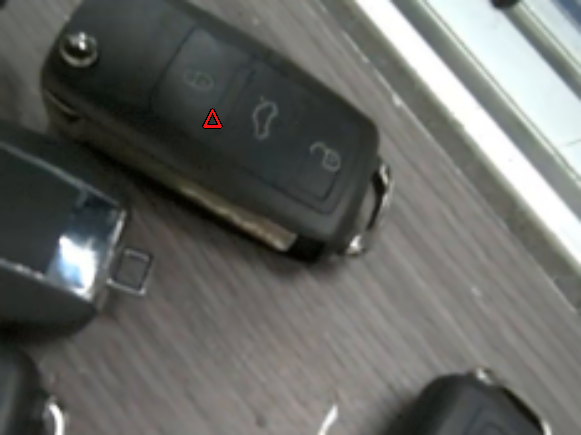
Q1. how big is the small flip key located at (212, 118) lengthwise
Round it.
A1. approximately 7 cm

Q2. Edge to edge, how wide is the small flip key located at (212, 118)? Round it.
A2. approximately 3 cm

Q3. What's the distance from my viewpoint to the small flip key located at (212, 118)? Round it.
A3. approximately 9 cm

